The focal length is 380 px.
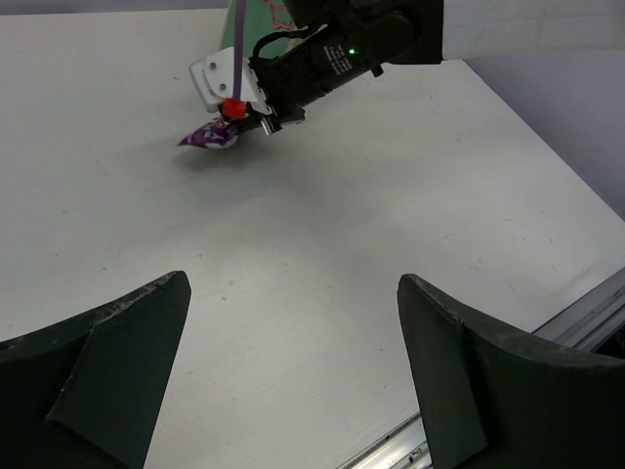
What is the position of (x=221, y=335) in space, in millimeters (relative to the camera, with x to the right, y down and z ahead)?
(-83, 96, 378)

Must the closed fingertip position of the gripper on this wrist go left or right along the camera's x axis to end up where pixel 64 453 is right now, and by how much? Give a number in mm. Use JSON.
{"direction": "left", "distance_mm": 44}

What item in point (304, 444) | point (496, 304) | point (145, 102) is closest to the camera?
point (304, 444)

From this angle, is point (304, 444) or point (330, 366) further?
point (330, 366)

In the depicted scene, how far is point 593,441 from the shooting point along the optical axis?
52mm

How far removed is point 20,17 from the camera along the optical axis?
538 mm

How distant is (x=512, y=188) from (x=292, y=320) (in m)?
0.437

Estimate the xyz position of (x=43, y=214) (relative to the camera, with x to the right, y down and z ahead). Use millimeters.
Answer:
(-274, -25, 397)

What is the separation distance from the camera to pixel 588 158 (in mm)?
706

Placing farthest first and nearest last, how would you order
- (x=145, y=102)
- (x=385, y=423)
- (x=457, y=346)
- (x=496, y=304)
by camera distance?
1. (x=145, y=102)
2. (x=496, y=304)
3. (x=385, y=423)
4. (x=457, y=346)

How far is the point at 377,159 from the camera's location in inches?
22.34

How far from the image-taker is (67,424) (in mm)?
77

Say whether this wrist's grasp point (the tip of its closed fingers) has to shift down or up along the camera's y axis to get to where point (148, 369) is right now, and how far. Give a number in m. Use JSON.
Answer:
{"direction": "down", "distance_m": 0.023}

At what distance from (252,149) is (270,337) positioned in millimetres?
256

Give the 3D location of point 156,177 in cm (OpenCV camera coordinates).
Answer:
(-17.7, -7.3, 45.6)

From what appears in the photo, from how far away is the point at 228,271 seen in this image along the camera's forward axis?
0.416 metres

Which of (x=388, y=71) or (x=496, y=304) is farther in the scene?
(x=388, y=71)

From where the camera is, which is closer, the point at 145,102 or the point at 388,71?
the point at 145,102

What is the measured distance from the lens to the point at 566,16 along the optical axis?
0.267 meters

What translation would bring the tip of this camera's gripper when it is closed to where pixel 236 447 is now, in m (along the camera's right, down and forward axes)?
(-0.054, 0.165, 0.181)

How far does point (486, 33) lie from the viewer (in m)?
0.292

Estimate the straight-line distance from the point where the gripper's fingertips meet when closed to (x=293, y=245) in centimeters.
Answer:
30.4

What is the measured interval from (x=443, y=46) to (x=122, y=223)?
1.172 feet

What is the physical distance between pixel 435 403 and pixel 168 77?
0.572 meters

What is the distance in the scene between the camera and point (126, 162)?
456 mm

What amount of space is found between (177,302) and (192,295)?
10.39 inches

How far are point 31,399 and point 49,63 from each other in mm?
590
